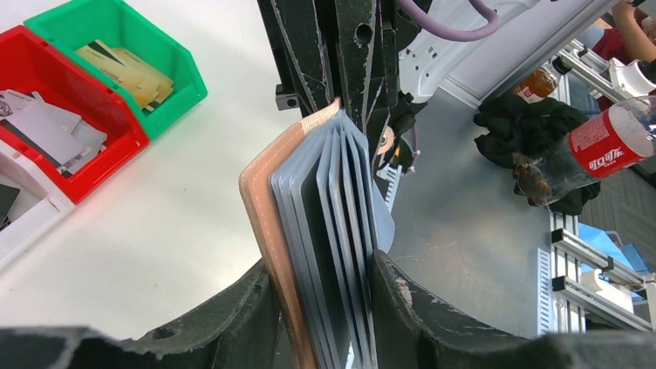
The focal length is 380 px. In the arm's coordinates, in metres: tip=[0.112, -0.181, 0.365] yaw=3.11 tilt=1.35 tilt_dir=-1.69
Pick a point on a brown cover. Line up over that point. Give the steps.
Brown cover: pixel (255, 189)
Spot straight below the gripper: (324, 257)
Offset right in the picture ~ -0.035 m
Offset up in the picture ~ 0.005 m
Picture right, in the arm's axes = (cos(yaw), sin(yaw)) = (cos(3.11), sin(3.11)) = (-1.000, 0.032)
Picture up, in the arm's axes = (-sin(yaw), cos(yaw)) = (-0.032, -1.000)
Move = offset right * picture right + offset up * picture up = -0.035 * (-1.000, 0.032) + 0.005 * (-0.032, -1.000) = (0.035, -0.006) m
New position = tip + move = (0.112, -0.181) + (0.035, -0.006) = (0.147, -0.187) m
Distance to move = sqrt(0.035**2 + (-0.006)**2) = 0.036 m
Lined up already (within 0.02 m)? 0.036 >= 0.02, so no
